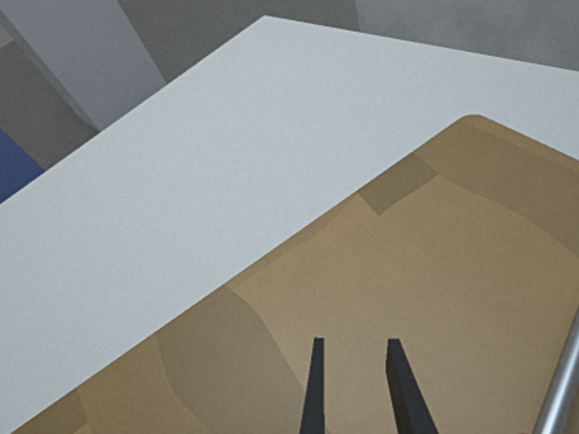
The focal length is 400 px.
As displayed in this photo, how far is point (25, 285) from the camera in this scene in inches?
12.13

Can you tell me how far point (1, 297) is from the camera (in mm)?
307

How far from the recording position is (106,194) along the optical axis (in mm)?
355

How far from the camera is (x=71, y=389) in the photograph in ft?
0.767

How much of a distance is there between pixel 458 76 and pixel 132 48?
2.104 m

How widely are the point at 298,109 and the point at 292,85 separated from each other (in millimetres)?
41

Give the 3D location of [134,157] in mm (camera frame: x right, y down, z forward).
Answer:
(-139, -53, 380)

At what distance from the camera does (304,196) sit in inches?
11.00

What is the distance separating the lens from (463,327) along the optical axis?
0.607 feet

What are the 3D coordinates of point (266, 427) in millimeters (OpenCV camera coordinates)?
(-11, 100, 184)

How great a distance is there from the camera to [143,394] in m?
0.216

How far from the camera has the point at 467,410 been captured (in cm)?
16.1

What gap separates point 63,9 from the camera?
1852 millimetres

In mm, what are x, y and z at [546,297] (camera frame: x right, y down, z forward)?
(125, 39, 181)
